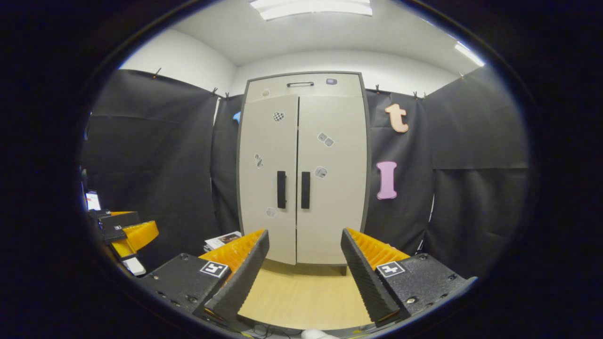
the pale grey shoe cabinet at <330, 207> further than 27 cm from cam
(Y/N)
Answer: Y
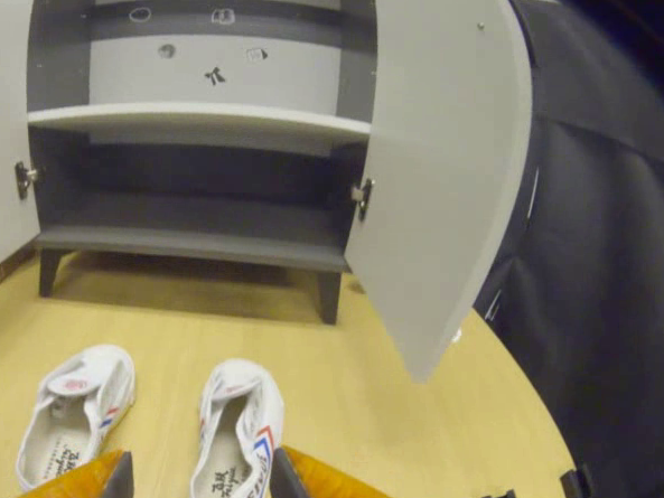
the grey shoe cabinet at <189, 242> further than 20 cm from cam
(Y/N)
Answer: Y
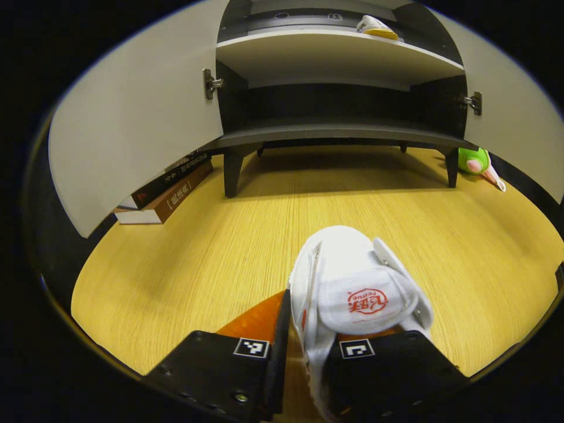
the shoe cabinet at <338, 135> further than 14 cm from cam
(Y/N)
Answer: Y
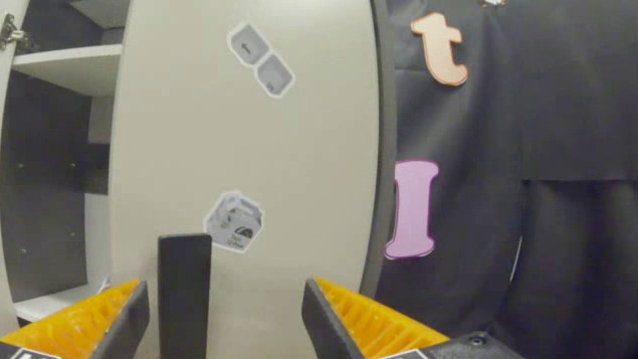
the point at <133, 115> further than 30 cm from cam
(Y/N)
Answer: N
